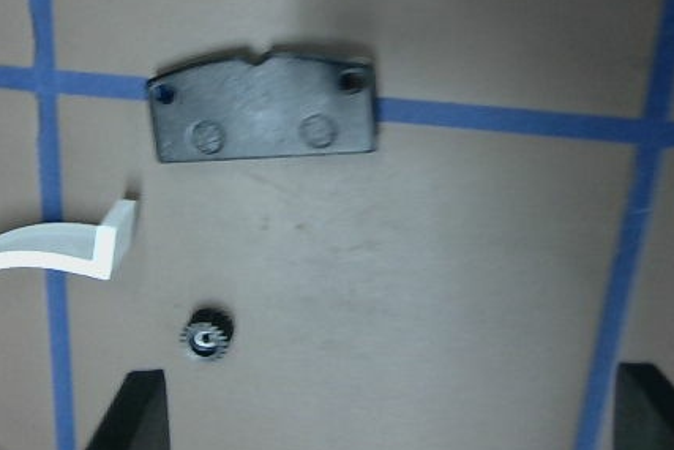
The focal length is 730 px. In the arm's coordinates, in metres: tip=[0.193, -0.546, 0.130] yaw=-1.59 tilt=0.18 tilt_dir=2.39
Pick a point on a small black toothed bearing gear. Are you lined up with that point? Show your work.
Small black toothed bearing gear: at (207, 333)
Going straight down, the gripper lands at: (405, 177)
Error right in the picture ≈ -0.086 m
Error up in the picture ≈ -0.075 m
Picture right, in the arm's axes = (cos(yaw), sin(yaw)) = (cos(-1.59), sin(-1.59)) = (-0.019, -1.000)
Picture up, in the arm's axes = (-sin(yaw), cos(yaw)) = (1.000, -0.019)
Move = error right × picture right + error up × picture up = -0.086 × (-0.019, -1.000) + (-0.075) × (1.000, -0.019) = (-0.073, 0.087) m
New position = tip + move = (0.193, -0.546) + (-0.073, 0.087) = (0.120, -0.459) m
Distance to move = √((-0.073)² + 0.087²) = 0.114 m
Lined up (within 0.02 m)? 0.114 ≥ 0.02, so no
